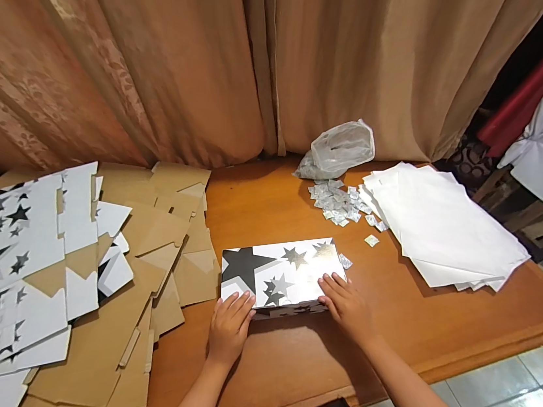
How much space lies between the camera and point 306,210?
2.474 feet

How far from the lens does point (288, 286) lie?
1.655 ft

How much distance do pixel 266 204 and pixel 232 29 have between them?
0.485 metres

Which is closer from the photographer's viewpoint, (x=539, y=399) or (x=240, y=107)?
(x=240, y=107)

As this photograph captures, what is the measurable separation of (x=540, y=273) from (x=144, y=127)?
3.801 ft

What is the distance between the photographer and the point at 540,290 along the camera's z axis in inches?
22.14

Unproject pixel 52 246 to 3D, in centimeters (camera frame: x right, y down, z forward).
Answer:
(-48.0, 9.5, 50.3)

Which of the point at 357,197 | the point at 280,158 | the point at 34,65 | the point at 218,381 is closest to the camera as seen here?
the point at 218,381

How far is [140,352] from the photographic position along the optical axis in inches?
18.40

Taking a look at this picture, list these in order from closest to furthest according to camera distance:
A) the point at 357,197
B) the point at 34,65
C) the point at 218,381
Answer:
the point at 218,381, the point at 34,65, the point at 357,197

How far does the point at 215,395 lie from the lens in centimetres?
38.3

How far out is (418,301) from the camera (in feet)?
1.890

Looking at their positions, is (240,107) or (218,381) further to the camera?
(240,107)

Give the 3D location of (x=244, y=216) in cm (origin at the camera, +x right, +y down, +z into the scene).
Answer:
(-8.8, 4.1, 75.1)

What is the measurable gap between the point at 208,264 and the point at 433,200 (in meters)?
0.716

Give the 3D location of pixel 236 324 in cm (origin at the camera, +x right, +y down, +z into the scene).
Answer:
(-6.9, 23.5, 44.6)

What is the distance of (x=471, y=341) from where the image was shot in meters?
0.523

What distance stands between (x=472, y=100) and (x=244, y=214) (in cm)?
89.2

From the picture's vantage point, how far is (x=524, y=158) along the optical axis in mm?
804

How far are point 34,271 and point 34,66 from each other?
1.512 ft

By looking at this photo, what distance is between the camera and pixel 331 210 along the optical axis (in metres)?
0.748

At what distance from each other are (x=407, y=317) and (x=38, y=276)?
83.6 centimetres

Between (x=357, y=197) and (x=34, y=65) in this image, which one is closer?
(x=34, y=65)
